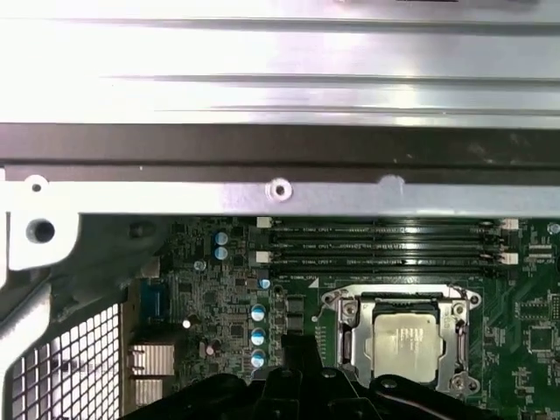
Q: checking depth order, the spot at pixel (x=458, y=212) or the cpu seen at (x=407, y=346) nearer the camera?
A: The spot at pixel (x=458, y=212)
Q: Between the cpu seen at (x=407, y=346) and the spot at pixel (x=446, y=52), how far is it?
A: Around 20.5 centimeters
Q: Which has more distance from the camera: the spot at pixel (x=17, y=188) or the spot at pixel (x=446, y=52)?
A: The spot at pixel (x=446, y=52)
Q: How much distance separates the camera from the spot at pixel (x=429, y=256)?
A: Around 22.0 centimeters
